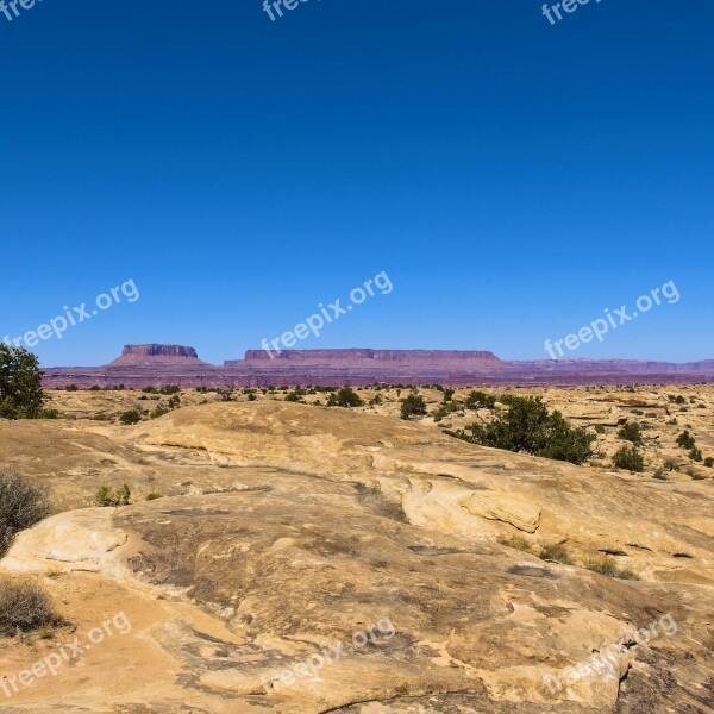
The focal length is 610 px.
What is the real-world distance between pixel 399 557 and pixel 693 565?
239 inches

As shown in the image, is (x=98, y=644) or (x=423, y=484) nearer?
(x=98, y=644)

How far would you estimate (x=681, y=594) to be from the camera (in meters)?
9.88

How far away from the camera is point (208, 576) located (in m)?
8.63

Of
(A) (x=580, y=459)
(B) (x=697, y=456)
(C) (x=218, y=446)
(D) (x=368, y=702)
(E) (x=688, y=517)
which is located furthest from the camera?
(B) (x=697, y=456)

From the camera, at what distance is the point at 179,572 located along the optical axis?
8.91m

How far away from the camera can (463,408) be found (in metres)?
49.6

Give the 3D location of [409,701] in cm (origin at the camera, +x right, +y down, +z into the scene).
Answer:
(51, 331, 585)

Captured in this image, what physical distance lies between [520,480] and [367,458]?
13.4 ft

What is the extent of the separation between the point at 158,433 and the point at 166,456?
4.47ft

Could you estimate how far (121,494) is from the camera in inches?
480

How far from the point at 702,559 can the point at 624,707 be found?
241 inches

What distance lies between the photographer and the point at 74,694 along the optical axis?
5930mm

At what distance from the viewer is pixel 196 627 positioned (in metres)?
7.49

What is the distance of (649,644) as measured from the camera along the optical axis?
312 inches

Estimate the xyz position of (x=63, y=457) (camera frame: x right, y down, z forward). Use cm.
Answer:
(-645, 221, 1340)

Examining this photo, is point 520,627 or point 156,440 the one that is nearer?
point 520,627

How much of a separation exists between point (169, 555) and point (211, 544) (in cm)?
67

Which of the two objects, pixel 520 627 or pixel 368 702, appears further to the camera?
pixel 520 627

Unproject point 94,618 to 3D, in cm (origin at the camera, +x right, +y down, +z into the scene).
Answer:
(-348, 346, 808)

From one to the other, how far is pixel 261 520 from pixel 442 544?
313 cm

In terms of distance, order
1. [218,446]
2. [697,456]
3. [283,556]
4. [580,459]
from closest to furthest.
[283,556]
[218,446]
[580,459]
[697,456]

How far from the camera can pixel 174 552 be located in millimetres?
9406
